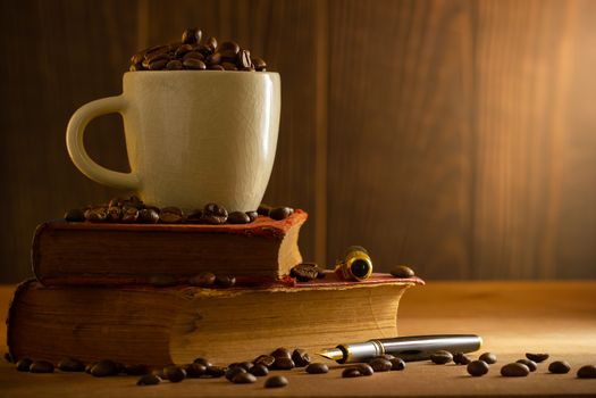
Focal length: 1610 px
[request] Say the depth of the stack of book seen at (x=177, y=313). Roughly is fine.
[reply] approx. 845 millimeters
[request] the cup handle seen at (x=83, y=154) how wide
Roughly is fine.
[reply] approx. 41 millimeters
[request] Say how far the fountain pen seen at (x=403, y=347) is from the white ceramic cup seen at (x=189, y=137). Roughly is fine.
[reply] approx. 167 millimeters
[request] For my lab report, what is the width of the white ceramic cup seen at (x=189, y=137)? Roughly is fine.
[reply] approx. 77 millimeters
[request] How long is the white ceramic cup seen at (x=189, y=137) please? Roughly is fine.
[reply] approx. 119 millimeters
[request] Looking at the fountain pen seen at (x=403, y=347), how wide is it? Roughly is fine.
[reply] approx. 13 millimeters
[request] What's the depth of the white ceramic cup seen at (x=189, y=137) in this frame? Roughly is fine.
[reply] approx. 897 millimeters
